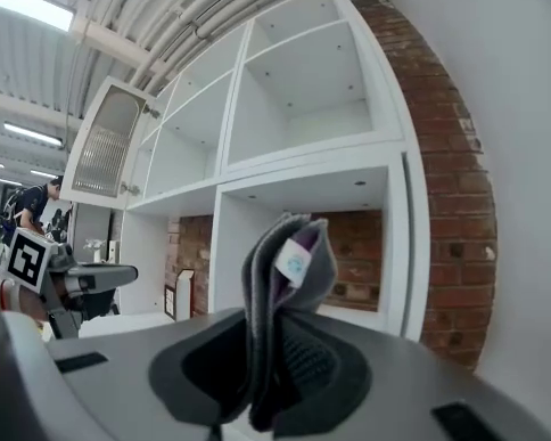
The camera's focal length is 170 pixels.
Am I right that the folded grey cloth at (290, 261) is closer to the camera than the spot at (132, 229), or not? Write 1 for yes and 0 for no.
1
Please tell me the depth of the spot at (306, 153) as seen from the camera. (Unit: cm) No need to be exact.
Approximately 22 cm
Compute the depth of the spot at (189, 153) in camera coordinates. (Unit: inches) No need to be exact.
Approximately 26 in
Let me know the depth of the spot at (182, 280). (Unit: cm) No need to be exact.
Approximately 49 cm
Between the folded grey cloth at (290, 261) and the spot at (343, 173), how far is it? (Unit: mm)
Approximately 147 mm
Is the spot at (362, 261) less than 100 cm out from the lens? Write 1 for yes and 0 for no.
1
